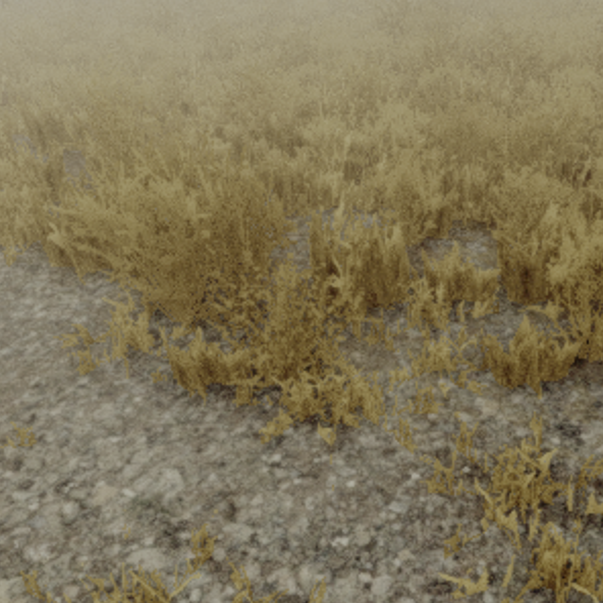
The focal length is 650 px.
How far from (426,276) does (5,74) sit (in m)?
7.22

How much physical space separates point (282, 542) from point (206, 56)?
8.37 m

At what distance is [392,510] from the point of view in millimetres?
2094

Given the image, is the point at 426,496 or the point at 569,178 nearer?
the point at 426,496

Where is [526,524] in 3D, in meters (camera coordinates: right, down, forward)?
(0.71, 0.70, 1.98)

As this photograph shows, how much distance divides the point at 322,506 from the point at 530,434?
2.63 ft

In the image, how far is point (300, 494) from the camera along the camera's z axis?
2.20m

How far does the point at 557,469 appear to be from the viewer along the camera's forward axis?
2.15m

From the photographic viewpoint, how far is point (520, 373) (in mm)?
2531

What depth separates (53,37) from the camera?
10.00 meters

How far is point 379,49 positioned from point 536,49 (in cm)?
212

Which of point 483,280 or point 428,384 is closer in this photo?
point 428,384

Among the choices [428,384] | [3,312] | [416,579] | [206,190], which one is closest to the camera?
[416,579]

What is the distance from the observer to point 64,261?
3.85 meters

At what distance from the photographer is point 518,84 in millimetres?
6033

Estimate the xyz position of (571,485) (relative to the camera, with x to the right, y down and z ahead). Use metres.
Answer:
(0.90, 0.61, 2.09)

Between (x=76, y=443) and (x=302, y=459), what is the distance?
86cm

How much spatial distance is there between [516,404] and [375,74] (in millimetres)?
3934

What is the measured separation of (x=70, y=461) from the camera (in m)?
2.46

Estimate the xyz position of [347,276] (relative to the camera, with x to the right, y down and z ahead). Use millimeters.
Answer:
(221, -114, 2900)

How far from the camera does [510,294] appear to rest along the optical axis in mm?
3099

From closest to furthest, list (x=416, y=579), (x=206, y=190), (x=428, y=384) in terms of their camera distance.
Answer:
(x=416, y=579), (x=428, y=384), (x=206, y=190)
